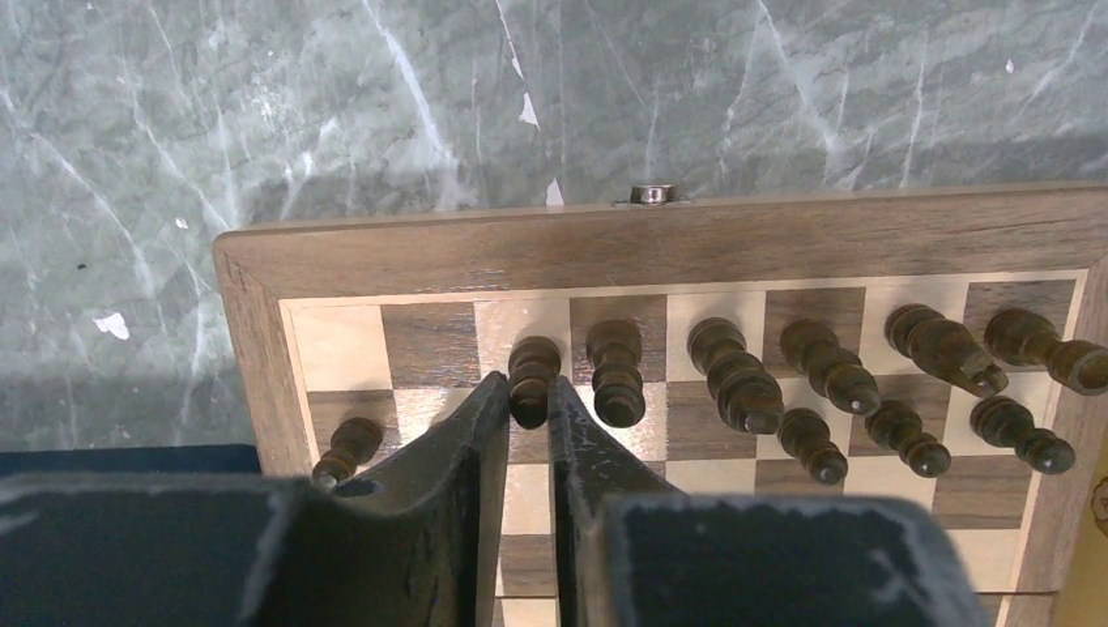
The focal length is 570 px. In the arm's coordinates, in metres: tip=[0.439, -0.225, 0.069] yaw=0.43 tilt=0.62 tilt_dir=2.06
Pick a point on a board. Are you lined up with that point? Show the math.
Board: at (371, 340)
Going straight down, the gripper lands at: (537, 349)
Error right in the image ~ -0.055 m
Error up in the image ~ -0.001 m
Image right, in the arm's axes = (cos(yaw), sin(yaw)) = (cos(0.43), sin(0.43)) = (0.909, 0.417)
Image up, in the arm's axes = (-sin(yaw), cos(yaw)) = (-0.417, 0.909)
Move = error right * image right + error up * image up = -0.055 * (0.909, 0.417) + (-0.001) * (-0.417, 0.909) = (-0.050, -0.024) m
Goal = tip + move = (0.439, -0.225) + (-0.050, -0.024) = (0.389, -0.249) m
Distance to move = sqrt((-0.050)**2 + (-0.024)**2) = 0.055 m
Lined up (within 0.02 m)? 0.055 >= 0.02, so no
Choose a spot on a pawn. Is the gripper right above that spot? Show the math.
Pawn: at (1002, 423)
Going straight down, the gripper lands at: (537, 349)
Error right in the image ~ 0.146 m
Error up in the image ~ -0.021 m
Image right, in the arm's axes = (cos(yaw), sin(yaw)) = (cos(0.43), sin(0.43)) = (0.909, 0.417)
Image up, in the arm's axes = (-sin(yaw), cos(yaw)) = (-0.417, 0.909)
Move = error right * image right + error up * image up = 0.146 * (0.909, 0.417) + (-0.021) * (-0.417, 0.909) = (0.141, 0.042) m
Goal = tip + move = (0.439, -0.225) + (0.141, 0.042) = (0.580, -0.183) m
Distance to move = sqrt(0.141**2 + 0.042**2) = 0.147 m
Lined up (within 0.02 m)? 0.147 >= 0.02, so no
